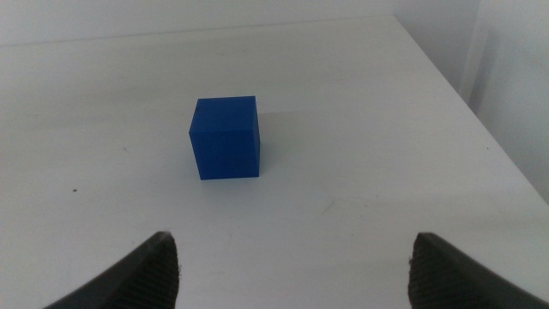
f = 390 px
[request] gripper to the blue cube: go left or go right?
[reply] left
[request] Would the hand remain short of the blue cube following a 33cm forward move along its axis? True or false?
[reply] False.
